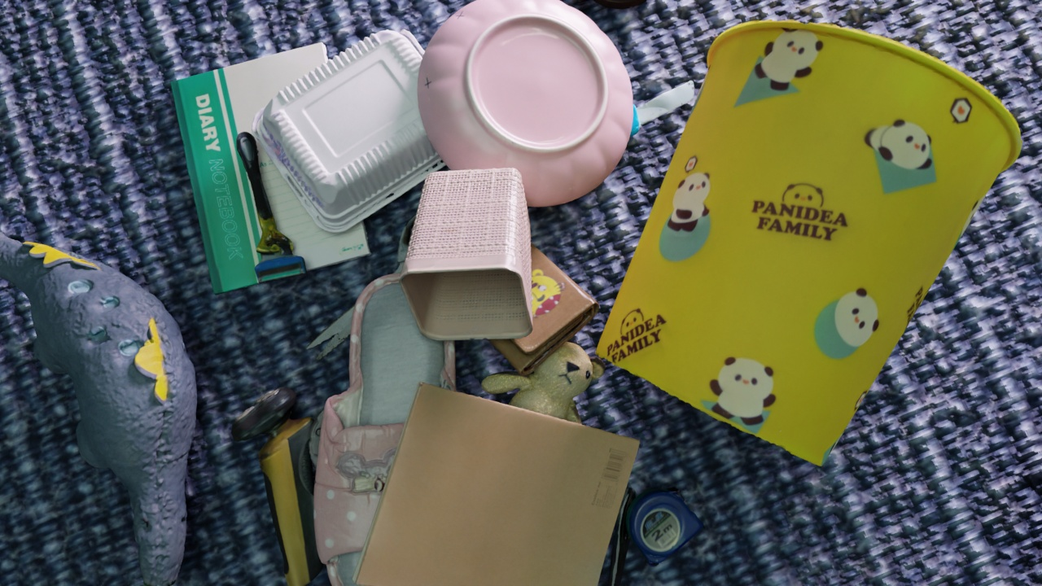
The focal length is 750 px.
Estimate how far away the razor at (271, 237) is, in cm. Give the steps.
Opposite edges: (248, 132), (273, 280)
Physical size across the line of sight ~ 13.3 cm
Apparent size = sqrt((273 - 248)**2 + (280 - 132)**2) = 150 px
Depth = focal length * physical size / apparent size = 750 * 13.3 / 150 = 66.5 cm
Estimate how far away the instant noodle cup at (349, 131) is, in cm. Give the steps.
Opposite edges: (267, 152), (423, 50)
Physical size across the line of sight ~ 16.4 cm
Apparent size = sqrt((423 - 267)**2 + (152 - 50)**2) = 186 px
Depth = focal length * physical size / apparent size = 750 * 16.4 / 186 = 66.1 cm
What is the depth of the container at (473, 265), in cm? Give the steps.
Opposite edges: (466, 169), (466, 339)
Physical size across the line of sight ~ 13.4 cm
Apparent size = 339 - 169 = 170 px
Depth = focal length * physical size / apparent size = 750 * 13.4 / 170 = 59.1 cm
